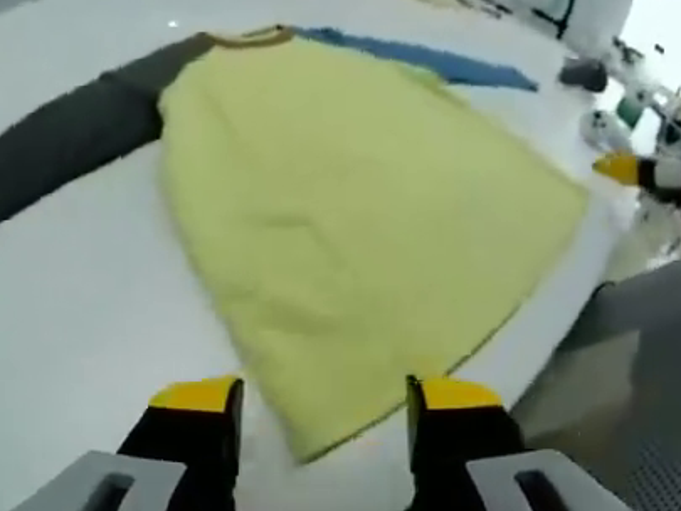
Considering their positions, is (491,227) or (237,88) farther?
(237,88)

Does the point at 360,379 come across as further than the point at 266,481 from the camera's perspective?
Yes

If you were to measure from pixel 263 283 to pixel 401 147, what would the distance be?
0.568 feet

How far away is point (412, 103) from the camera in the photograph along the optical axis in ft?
1.14

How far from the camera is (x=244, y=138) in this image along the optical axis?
24.3 cm

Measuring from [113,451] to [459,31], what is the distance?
93.5cm

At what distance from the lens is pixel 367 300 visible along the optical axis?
0.625 ft

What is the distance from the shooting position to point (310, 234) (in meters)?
0.21

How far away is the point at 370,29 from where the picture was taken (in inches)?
20.47

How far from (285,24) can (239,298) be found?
0.47m

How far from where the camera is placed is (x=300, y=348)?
0.17 metres

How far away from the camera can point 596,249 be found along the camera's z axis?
0.28m

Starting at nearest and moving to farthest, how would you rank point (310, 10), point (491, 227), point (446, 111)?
point (491, 227)
point (446, 111)
point (310, 10)

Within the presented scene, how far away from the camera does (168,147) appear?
0.22m

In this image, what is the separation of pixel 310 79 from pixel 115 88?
0.647ft

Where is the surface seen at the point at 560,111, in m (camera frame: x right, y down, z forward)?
(0.394, -0.239, 0.506)

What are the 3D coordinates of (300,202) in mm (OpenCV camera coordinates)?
(-25, -33, 221)

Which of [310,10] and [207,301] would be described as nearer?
[207,301]

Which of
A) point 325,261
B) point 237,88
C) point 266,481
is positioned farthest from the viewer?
point 237,88

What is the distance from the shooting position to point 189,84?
0.896 feet

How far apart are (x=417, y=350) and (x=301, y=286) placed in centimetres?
6.9

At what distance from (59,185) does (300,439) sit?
22.0 cm

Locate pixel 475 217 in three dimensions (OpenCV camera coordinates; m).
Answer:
(0.101, -0.026, 0.253)
